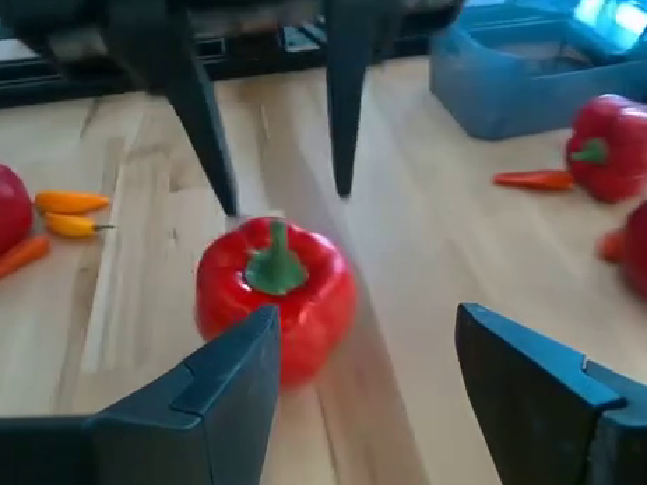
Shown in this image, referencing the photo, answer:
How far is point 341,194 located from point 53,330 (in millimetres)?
212

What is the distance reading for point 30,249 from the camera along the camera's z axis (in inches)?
12.49

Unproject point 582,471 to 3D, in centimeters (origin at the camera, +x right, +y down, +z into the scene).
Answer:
(3.6, 3.2, 6.1)

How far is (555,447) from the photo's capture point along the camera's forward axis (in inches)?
2.63

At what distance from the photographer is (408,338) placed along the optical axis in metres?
0.266

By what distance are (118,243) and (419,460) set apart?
0.249m

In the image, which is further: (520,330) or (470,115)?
(470,115)

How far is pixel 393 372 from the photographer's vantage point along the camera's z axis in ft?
0.826

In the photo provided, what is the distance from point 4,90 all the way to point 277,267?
17.02 inches

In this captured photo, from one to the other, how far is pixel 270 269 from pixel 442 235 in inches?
6.24

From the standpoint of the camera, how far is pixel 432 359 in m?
0.256

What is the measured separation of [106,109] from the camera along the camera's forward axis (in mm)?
465

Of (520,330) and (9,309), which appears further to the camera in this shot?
(9,309)

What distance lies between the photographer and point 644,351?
252mm

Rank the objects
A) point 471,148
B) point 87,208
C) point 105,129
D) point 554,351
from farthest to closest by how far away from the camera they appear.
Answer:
1. point 105,129
2. point 471,148
3. point 87,208
4. point 554,351

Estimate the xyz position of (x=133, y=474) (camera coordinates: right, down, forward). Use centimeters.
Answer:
(-1.7, 2.1, 4.1)

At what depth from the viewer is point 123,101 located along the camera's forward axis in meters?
0.475

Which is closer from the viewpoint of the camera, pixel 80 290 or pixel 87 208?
pixel 80 290

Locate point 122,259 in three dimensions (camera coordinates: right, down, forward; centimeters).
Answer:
(-14.1, 1.2, 32.0)

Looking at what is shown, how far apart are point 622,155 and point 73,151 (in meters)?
0.448

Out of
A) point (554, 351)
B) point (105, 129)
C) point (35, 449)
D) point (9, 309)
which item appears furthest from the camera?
point (105, 129)

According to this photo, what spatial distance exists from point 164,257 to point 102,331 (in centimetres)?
6.4

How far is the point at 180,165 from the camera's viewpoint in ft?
1.290
